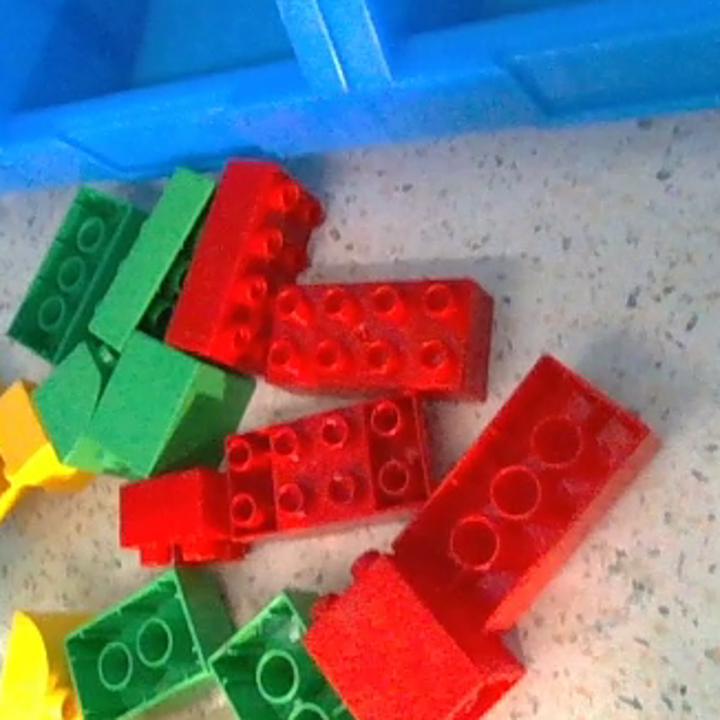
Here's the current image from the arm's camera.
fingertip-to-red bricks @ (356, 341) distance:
0.159 metres
